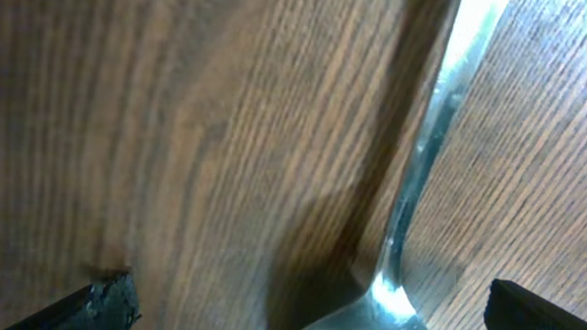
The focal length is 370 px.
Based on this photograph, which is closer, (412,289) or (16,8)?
(16,8)

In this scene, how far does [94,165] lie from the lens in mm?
85

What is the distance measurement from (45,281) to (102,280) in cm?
1.5

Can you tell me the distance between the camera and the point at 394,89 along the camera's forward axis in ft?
0.256

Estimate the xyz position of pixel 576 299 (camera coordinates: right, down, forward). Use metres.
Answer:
(0.085, 0.040, 0.107)

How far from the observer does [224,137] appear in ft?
0.270

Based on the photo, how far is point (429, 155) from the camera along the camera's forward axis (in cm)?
8.5

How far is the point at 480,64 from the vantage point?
0.076 metres

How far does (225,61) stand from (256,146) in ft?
0.064

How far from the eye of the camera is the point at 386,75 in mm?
77

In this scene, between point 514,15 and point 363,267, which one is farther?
point 363,267

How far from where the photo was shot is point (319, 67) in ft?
0.248

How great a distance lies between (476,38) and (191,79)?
0.059 m

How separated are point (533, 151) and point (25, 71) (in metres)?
0.112

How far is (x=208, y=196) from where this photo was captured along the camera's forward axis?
0.089 m

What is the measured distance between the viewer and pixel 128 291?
0.096 meters

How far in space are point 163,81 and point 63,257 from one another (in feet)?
0.182

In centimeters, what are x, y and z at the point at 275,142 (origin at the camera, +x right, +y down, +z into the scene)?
(-0.4, -0.5, 8.3)

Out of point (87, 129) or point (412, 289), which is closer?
point (87, 129)

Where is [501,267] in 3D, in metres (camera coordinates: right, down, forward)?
(0.058, 0.029, 0.101)

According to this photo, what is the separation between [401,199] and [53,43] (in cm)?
8.2
